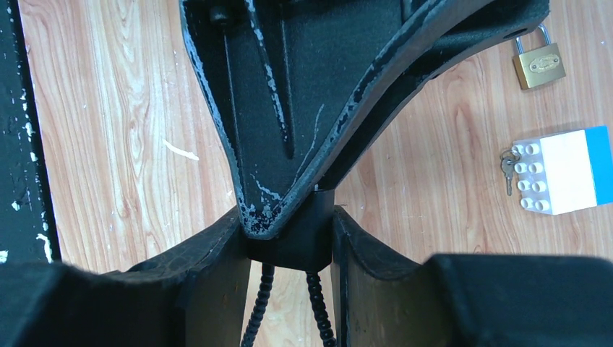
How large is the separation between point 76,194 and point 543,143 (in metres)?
0.387

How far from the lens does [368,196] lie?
0.272 meters

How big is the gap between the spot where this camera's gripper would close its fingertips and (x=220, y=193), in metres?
0.132

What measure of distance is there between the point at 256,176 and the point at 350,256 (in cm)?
4.0

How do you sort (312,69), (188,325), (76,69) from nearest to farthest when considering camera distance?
(188,325), (312,69), (76,69)

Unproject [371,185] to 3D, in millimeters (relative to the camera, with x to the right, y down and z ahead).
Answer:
(60, 12, 272)

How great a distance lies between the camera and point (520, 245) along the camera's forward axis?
0.282m

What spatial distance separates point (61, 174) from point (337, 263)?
10.53 inches

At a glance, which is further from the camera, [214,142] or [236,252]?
[214,142]

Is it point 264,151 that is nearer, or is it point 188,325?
point 188,325

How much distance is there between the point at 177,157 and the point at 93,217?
0.283 feet

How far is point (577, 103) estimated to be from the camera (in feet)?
0.928

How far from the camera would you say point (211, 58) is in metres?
0.093

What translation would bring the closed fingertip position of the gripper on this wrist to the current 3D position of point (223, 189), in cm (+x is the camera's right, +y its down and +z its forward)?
(-6.2, -0.3, 11.5)

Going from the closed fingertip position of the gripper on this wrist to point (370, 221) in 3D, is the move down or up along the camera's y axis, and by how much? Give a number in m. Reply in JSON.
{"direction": "down", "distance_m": 0.026}

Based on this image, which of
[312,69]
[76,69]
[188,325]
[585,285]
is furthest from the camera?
[76,69]

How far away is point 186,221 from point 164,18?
17.2 cm

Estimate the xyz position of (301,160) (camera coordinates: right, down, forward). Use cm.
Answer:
(-0.1, -0.3, 9.4)

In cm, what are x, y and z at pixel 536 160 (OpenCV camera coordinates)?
(19.4, -1.0, 25.5)

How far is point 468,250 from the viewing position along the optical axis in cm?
27.9

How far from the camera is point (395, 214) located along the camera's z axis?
27.4 centimetres

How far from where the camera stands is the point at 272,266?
124 mm

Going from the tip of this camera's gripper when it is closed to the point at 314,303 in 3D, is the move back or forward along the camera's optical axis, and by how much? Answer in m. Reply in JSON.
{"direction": "back", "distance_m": 0.028}

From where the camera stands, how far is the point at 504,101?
278mm

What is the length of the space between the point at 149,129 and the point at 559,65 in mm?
358

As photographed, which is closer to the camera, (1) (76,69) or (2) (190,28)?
(2) (190,28)

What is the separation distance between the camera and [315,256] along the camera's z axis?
11.4 centimetres
